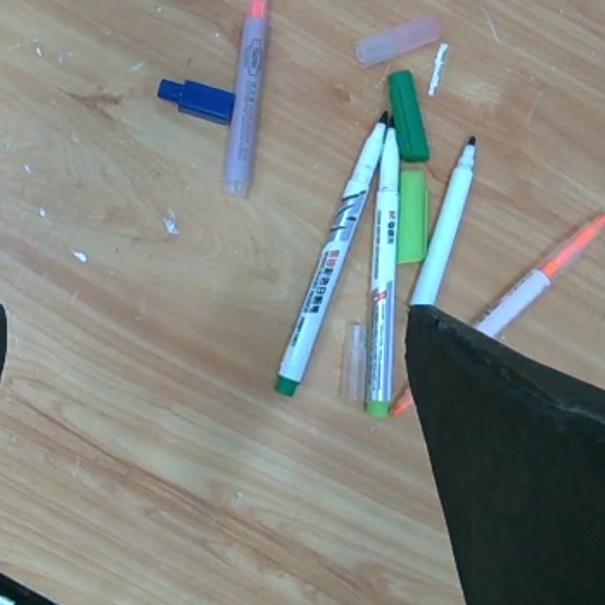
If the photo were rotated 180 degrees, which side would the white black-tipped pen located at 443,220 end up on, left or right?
left

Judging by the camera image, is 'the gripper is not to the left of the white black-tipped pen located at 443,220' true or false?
false

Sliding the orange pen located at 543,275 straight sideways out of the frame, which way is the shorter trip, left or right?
right

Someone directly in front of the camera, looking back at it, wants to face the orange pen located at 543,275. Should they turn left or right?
left

